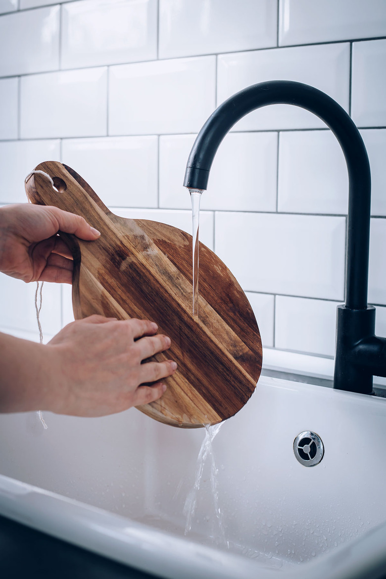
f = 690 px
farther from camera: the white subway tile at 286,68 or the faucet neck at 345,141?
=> the white subway tile
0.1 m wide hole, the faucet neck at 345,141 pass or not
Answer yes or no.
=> no
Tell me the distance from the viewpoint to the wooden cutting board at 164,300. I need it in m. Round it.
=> approximately 0.77 m
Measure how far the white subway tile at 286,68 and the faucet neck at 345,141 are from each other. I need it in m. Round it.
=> approximately 0.20 m
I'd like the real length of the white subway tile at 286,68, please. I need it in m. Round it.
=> approximately 0.17 m
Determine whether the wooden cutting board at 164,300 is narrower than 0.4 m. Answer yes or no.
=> yes
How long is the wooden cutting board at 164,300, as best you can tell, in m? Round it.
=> approximately 0.35 m
